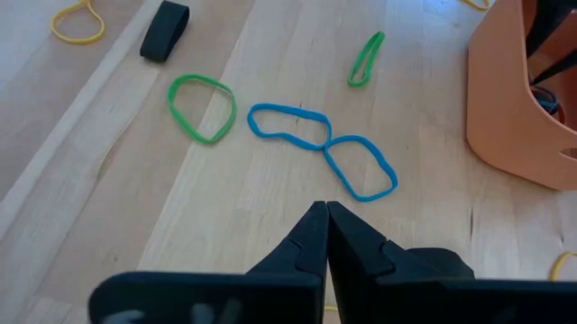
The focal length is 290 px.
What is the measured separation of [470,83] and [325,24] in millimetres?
162

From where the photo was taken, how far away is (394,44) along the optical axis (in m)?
0.31

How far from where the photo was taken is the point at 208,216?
0.658 feet

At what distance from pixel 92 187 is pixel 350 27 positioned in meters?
0.28

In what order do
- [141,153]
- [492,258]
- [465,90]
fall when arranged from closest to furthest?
[141,153]
[492,258]
[465,90]

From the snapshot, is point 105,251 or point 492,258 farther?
point 492,258

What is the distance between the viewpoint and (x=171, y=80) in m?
0.24

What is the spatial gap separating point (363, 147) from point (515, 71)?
13.1 centimetres

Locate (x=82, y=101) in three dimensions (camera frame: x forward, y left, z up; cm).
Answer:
(21.6, 15.6, 4.8)

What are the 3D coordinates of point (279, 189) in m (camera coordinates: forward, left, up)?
(0.219, 0.009, -0.018)

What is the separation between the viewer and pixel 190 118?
0.750 feet

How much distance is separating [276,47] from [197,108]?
0.10 m

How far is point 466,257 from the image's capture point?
22.6 cm

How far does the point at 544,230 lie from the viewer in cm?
25.1

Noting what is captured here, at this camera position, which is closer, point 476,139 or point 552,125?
point 552,125

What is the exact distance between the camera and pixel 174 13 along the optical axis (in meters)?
0.25

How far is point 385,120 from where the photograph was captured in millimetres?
267

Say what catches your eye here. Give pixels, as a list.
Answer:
- blue band (321,147)
- yellow band (77,22)
- slimmer green band (366,59)
